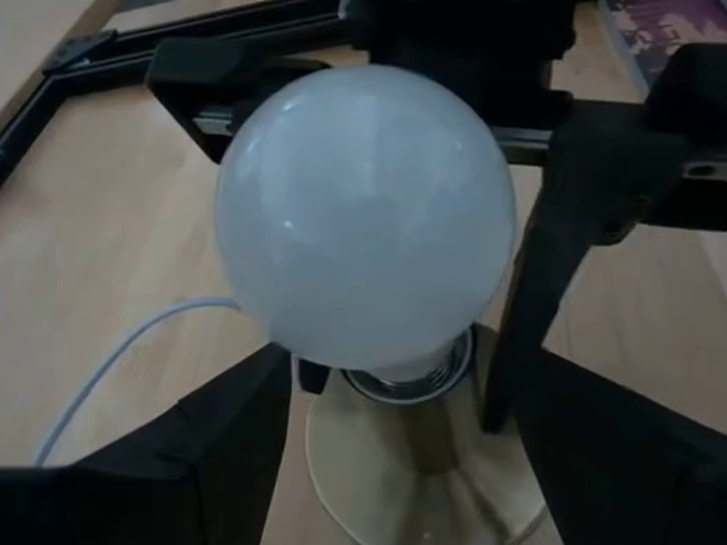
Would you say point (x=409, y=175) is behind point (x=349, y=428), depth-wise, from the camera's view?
nope

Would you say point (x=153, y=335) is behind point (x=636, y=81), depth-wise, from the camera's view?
nope

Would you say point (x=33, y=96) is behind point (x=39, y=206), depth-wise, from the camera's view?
yep

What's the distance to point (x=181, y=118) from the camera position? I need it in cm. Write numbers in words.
sixteen centimetres

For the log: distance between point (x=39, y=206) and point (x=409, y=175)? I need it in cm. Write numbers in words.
thirty-nine centimetres

